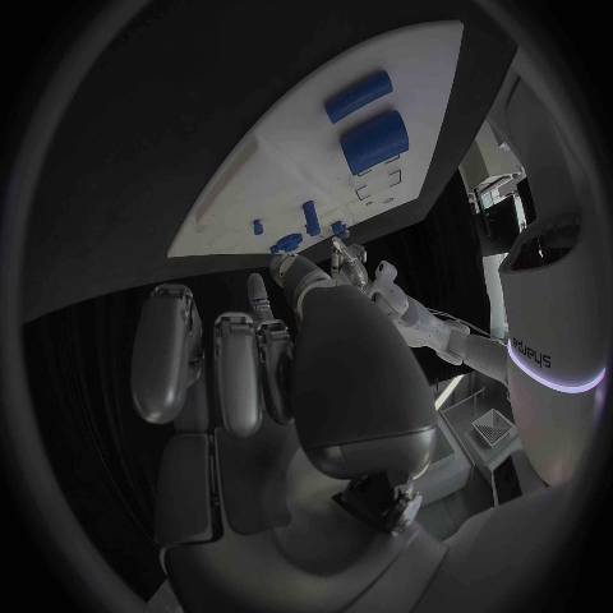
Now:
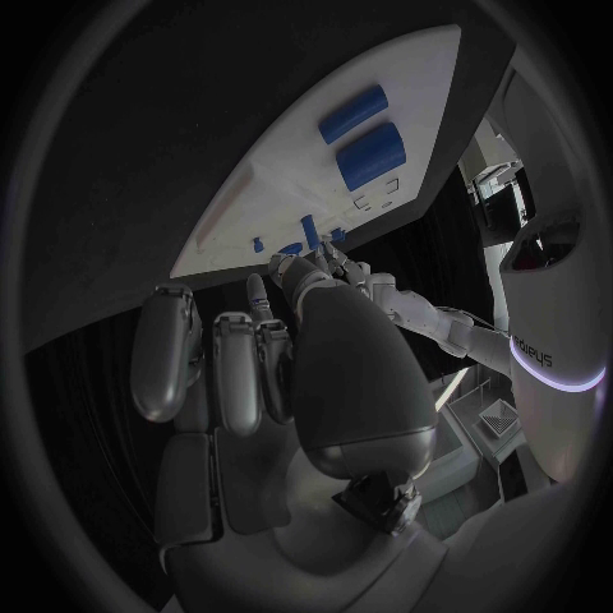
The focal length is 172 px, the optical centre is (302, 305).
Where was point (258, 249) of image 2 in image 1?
[258, 232]
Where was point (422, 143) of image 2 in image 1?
[425, 137]
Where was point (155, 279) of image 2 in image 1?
[153, 259]
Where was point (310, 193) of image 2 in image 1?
[313, 178]
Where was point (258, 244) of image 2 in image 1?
[258, 226]
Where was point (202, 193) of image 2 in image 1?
[205, 165]
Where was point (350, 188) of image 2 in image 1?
[354, 172]
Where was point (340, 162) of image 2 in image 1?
[344, 145]
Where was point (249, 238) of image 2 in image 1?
[249, 219]
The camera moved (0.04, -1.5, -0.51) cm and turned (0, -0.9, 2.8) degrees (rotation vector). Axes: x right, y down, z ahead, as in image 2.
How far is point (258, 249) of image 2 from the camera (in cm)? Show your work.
Same point in image 1: (258, 232)
Lens distortion: too large to triangulate
Depth ≈ 21.9 cm
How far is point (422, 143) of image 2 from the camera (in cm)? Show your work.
Same point in image 1: (425, 137)
Lens distortion: too large to triangulate
Depth ≈ 14.3 cm
